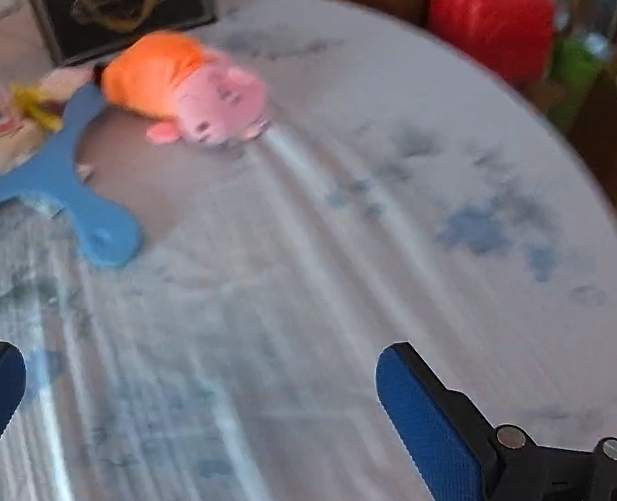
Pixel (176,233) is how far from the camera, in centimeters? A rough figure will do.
Roughly 36 centimeters.
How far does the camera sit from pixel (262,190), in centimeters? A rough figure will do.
39 centimeters.
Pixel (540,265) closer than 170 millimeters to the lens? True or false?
False
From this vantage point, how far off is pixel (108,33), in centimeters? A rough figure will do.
Depth: 53 centimeters.
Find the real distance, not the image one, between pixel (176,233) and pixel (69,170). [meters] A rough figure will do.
They're about 0.14 meters apart.
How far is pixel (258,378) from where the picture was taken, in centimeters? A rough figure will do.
It's about 29 centimeters away.
